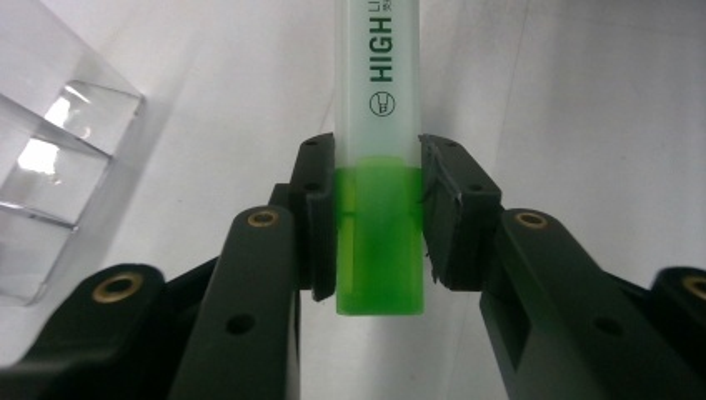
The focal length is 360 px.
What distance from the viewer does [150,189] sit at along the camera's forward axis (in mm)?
193

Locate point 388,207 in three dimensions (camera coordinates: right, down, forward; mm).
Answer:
(10, 2, 92)

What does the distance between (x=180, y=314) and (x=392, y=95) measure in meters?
0.069

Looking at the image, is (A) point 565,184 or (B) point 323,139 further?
(A) point 565,184

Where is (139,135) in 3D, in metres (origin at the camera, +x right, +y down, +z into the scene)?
(-0.121, -0.036, 0.205)

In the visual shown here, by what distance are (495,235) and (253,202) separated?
133 millimetres

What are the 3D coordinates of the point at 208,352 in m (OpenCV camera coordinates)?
(-0.019, 0.021, 0.048)

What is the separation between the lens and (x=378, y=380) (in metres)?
0.152

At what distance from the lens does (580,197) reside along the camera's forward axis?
168mm

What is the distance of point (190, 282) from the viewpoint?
2.83 inches

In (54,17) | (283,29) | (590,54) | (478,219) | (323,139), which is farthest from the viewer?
(283,29)

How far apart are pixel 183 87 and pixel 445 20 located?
158 mm

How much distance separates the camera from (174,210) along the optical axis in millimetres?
187

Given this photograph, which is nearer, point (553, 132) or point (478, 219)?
point (478, 219)

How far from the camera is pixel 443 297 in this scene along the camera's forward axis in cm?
16.0

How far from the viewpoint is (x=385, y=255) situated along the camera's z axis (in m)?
0.092

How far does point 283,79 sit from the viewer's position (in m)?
0.207

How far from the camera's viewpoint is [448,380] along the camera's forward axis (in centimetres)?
15.0

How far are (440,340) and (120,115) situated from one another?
210mm

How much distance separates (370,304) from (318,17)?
0.189 meters

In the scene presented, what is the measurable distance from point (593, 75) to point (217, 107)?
0.671 ft

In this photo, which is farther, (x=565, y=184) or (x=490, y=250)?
(x=565, y=184)

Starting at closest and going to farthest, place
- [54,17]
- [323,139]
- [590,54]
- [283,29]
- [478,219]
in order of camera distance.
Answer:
[478,219] < [323,139] < [54,17] < [590,54] < [283,29]
